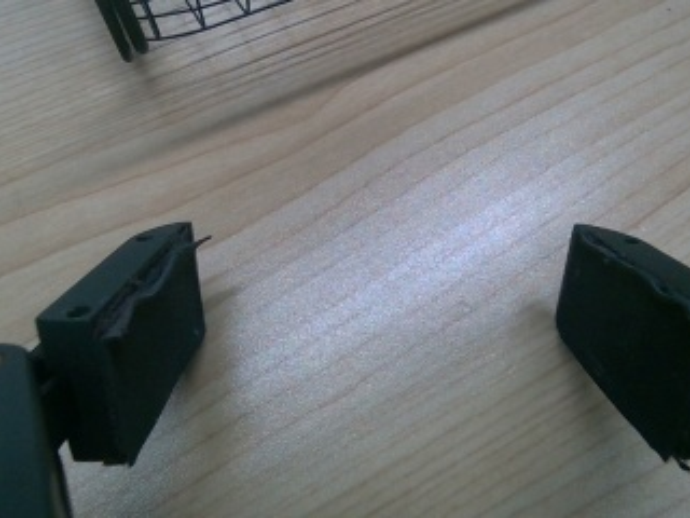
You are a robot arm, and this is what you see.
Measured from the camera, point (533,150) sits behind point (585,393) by 0.026 metres.
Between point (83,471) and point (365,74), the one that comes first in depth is point (83,471).
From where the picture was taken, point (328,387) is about 0.099 metres away.
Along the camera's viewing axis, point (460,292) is 0.108 metres out.
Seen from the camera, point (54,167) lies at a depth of 0.123 metres.
